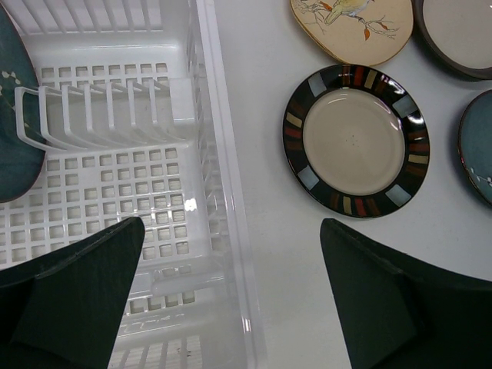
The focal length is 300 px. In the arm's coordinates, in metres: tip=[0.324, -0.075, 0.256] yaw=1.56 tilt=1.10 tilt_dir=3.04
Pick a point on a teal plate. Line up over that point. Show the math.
Teal plate: at (21, 161)
Spot straight below the gripper: (203, 241)
Offset right in the picture ≈ -0.190 m
Offset up in the picture ≈ 0.074 m
Picture right, in the arm's axes = (cos(yaw), sin(yaw)) = (cos(1.56), sin(1.56)) = (0.011, 1.000)
Picture up, in the arm's axes = (-sin(yaw), cos(yaw)) = (-1.000, 0.011)
Move = offset right × picture right + offset up × picture up = -0.190 × (0.011, 1.000) + 0.074 × (-1.000, 0.011) = (-0.076, -0.189) m
Goal = tip + move = (0.324, -0.075) + (-0.076, -0.189) = (0.248, -0.264) m
Length of the move = √((-0.076)² + (-0.189)²) = 0.204 m
Lined up to begin with (within 0.02 m)? 0.204 ≥ 0.02, so no
